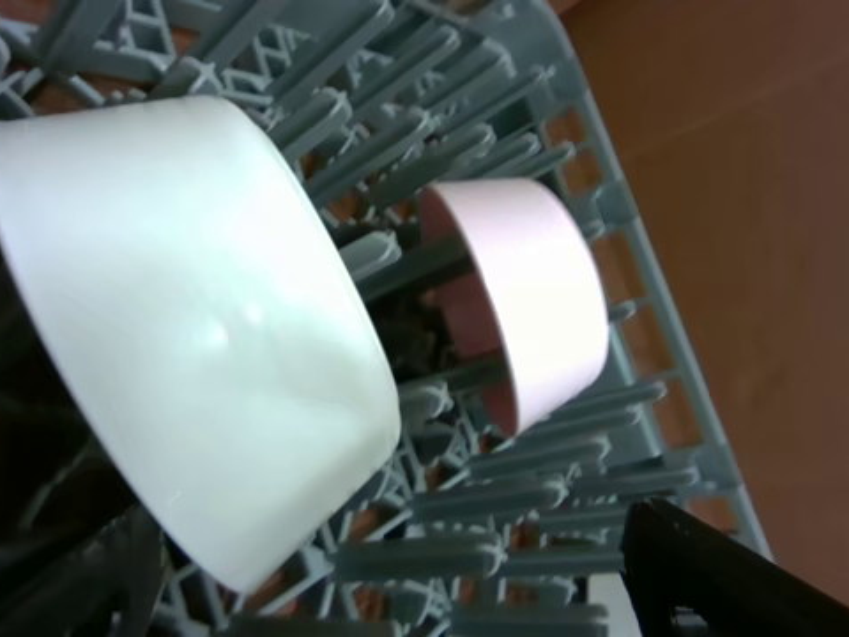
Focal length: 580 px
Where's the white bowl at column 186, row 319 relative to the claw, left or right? left
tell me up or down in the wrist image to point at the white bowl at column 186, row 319 up
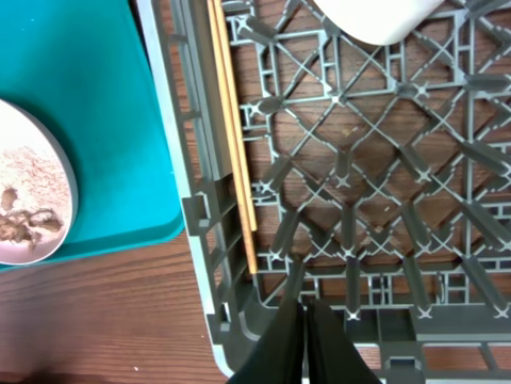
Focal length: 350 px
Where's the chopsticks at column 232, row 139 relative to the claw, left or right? left
